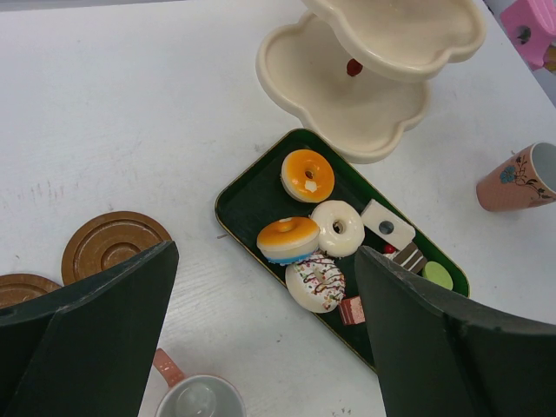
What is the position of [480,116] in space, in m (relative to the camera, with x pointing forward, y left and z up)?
(0.592, -0.358, 0.167)

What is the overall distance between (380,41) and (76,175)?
0.362 m

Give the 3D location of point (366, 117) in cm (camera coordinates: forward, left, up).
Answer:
(51.1, -13.5, 14.2)

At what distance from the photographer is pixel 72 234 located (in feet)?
1.148

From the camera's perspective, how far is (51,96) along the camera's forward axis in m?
0.391

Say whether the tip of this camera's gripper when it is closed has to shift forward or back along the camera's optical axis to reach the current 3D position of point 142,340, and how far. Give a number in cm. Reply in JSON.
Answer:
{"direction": "back", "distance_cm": 3.5}

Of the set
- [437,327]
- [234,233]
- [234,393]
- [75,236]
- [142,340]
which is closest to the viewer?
[437,327]

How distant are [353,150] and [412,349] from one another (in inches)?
16.16

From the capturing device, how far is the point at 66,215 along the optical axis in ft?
1.164

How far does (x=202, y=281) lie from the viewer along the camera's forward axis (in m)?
0.371

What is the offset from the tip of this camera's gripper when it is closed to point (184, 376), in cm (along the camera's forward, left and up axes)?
(12.8, 7.0, -11.7)

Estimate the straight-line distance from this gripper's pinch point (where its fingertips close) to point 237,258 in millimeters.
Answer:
246

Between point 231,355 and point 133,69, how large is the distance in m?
0.366

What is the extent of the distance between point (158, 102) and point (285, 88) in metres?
0.174

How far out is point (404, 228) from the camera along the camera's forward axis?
1.355 ft

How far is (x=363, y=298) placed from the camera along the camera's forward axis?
0.136m

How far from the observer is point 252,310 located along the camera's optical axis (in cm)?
37.5

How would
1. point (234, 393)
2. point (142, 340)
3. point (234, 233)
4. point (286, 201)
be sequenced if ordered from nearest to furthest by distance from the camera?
point (142, 340) → point (234, 393) → point (234, 233) → point (286, 201)

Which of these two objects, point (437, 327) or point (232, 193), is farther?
point (232, 193)

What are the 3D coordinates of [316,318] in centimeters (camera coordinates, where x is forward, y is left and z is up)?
(39.2, -4.6, -12.2)

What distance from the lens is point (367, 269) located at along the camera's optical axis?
0.129 m

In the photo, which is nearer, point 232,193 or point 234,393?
point 234,393

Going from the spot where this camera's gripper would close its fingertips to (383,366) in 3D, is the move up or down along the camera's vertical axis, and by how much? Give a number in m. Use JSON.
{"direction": "down", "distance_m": 0.033}

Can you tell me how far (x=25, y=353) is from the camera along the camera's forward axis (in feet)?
0.202

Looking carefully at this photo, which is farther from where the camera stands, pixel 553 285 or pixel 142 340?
pixel 553 285

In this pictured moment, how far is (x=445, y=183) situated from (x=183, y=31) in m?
0.442

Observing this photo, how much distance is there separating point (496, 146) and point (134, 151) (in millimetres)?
574
